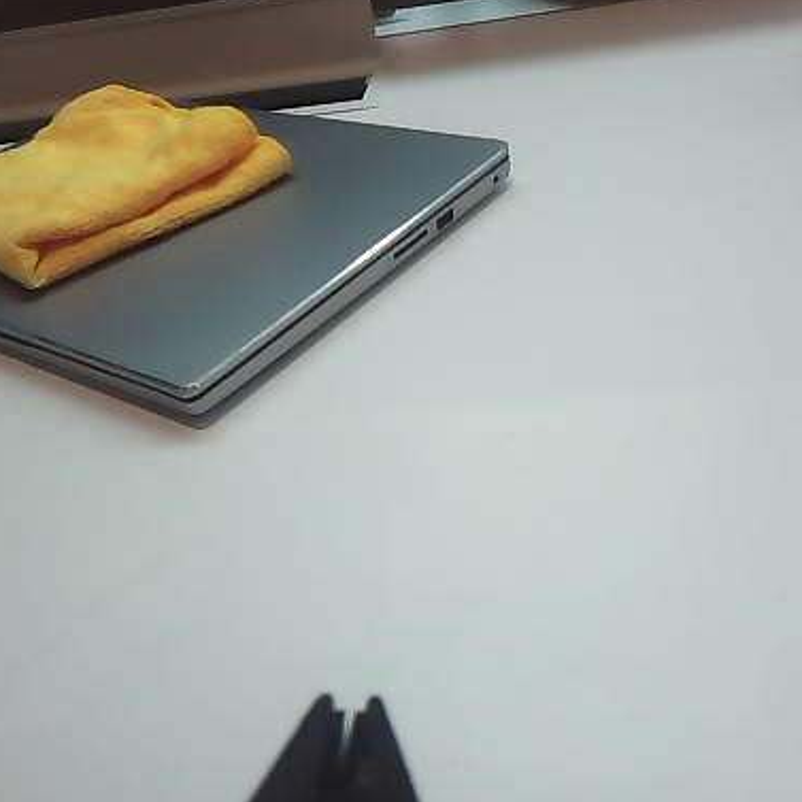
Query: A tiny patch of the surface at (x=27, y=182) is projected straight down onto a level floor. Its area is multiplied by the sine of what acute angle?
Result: approx. 80 degrees
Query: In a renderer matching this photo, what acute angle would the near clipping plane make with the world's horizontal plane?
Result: approx. 54 degrees
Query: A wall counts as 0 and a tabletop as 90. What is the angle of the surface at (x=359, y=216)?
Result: approx. 90 degrees
